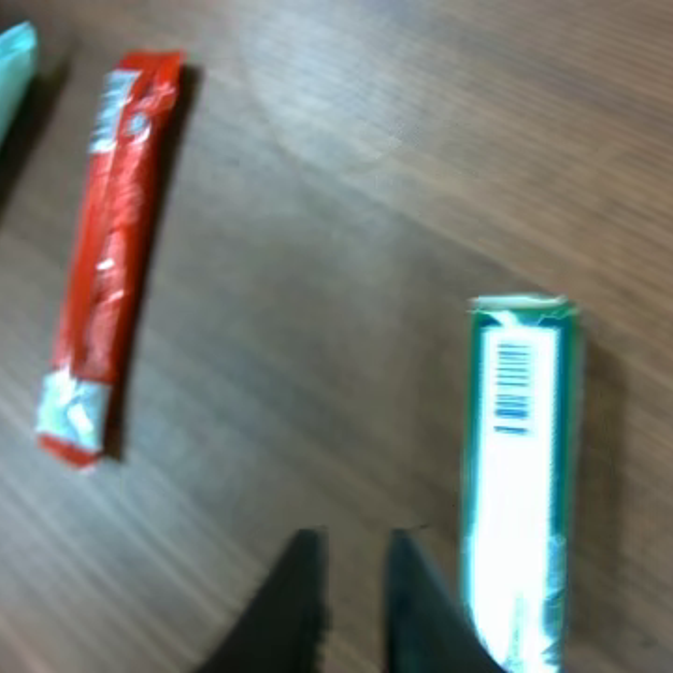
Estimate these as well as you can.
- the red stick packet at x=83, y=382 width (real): 2.6 centimeters.
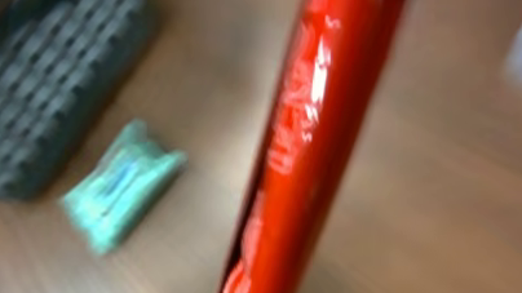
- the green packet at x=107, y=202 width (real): 7.3 centimeters.
